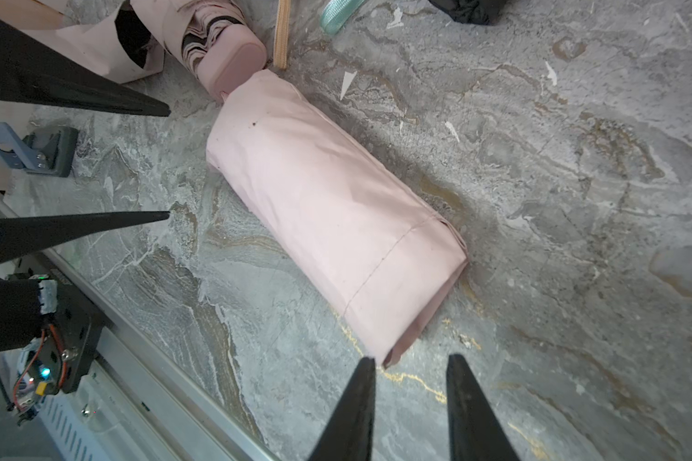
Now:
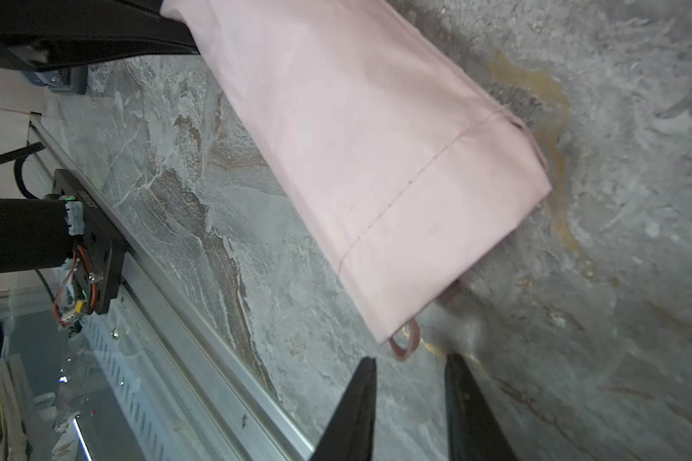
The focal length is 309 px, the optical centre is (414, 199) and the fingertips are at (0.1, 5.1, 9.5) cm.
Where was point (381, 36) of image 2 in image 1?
[360, 172]
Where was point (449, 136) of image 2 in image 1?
[405, 229]
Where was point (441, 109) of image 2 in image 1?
[399, 214]
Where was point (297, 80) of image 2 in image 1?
[307, 201]
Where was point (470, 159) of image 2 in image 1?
[418, 241]
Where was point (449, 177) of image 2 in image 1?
[406, 253]
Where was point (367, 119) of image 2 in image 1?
[354, 222]
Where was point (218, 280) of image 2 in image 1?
[208, 344]
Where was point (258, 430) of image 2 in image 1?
out of view
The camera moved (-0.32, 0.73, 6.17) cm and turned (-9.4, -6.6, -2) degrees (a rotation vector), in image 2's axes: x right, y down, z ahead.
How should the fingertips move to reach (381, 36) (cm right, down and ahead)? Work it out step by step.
In image 1: (360, 172)
Lens distortion: small, but non-square pixels can throw off triangulation
Depth by eye ≈ 9.7 cm
Right of the camera ≈ -1.1 cm
Down from the camera ≈ -4.8 cm
From the fingertips = (right, down, depth) - fingertips = (-1.1, -4.8, 9.7) - (0.1, 5.1, 9.5) = (-1.2, -9.9, 0.2) cm
Between the fingers? no
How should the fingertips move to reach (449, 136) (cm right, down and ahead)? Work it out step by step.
In image 1: (405, 229)
Lens distortion: small, but non-square pixels can throw off triangulation
Depth by eye ≈ 8.1 cm
Right of the camera = (x - centre x) × depth / focal length = (449 - 414) × 8.1 / 309 = 0.9 cm
Down from the camera = (y - centre y) × depth / focal length = (136 - 199) × 8.1 / 309 = -1.7 cm
From the fingertips = (right, down, depth) - fingertips = (0.9, -1.7, 8.1) - (0.1, 5.1, 9.5) = (0.8, -6.8, -1.4) cm
Between the fingers? no
